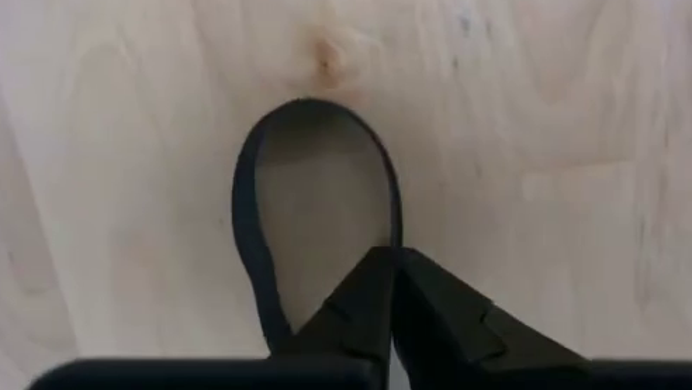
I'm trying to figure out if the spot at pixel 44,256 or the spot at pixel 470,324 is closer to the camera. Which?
the spot at pixel 470,324
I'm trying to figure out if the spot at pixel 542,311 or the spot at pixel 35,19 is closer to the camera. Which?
the spot at pixel 35,19
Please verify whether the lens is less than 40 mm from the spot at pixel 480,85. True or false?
false
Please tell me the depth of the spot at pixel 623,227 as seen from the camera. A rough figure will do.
114 mm
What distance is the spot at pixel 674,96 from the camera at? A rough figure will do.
107 mm
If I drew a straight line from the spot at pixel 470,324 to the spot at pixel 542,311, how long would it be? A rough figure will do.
61 mm
